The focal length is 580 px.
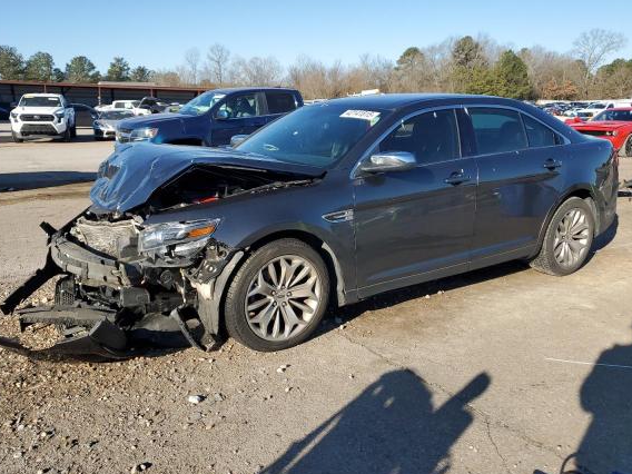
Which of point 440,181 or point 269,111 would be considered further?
point 269,111

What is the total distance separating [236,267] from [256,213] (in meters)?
0.39

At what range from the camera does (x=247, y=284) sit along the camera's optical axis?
12.7 ft

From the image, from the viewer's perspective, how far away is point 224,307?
3861mm

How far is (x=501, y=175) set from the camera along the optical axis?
5081mm

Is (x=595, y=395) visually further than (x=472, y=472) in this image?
Yes

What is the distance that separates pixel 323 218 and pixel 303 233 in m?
0.18

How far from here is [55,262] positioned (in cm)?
439

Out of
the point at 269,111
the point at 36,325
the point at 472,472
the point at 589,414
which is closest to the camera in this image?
the point at 472,472

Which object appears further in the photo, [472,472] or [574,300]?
[574,300]

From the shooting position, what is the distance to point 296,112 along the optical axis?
18.5ft

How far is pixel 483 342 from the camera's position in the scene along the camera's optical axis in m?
4.34

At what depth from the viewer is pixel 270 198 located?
4.01m

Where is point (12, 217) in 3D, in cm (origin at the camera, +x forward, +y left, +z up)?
(842, 441, 28)

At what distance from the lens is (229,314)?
3854 millimetres

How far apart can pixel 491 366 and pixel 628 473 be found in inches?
47.8

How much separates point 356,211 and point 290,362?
1.19 m

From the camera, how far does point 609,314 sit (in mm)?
4890

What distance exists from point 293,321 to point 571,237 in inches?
131

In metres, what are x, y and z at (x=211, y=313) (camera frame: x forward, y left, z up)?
(3.82, 0.69, -0.51)

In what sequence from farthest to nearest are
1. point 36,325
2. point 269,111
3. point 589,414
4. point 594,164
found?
1. point 269,111
2. point 594,164
3. point 36,325
4. point 589,414

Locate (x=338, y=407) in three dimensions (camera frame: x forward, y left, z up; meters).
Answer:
(3.41, -0.14, -1.02)

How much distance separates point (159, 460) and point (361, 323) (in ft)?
7.05
